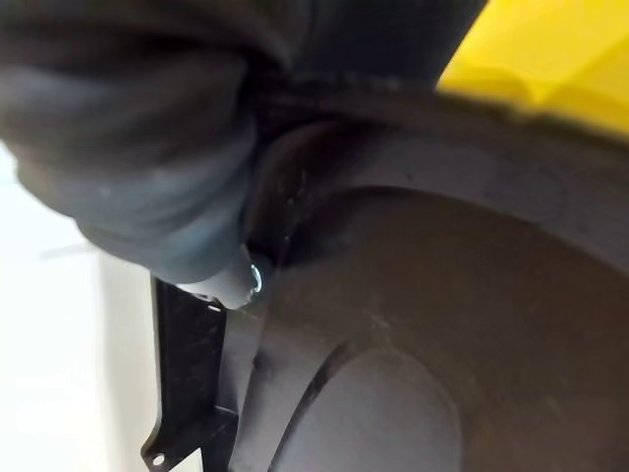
At what distance from the camera does the spot at pixel (491,201) appear? Answer in cm.
Roughly 8.0 cm.
What's the camera's distance to the spot at pixel (108,234)? Answer in cm.
Roughly 6.5 cm.
what depth is the spot at pixel (447,198) at
Answer in cm.
Roughly 8.5 cm.
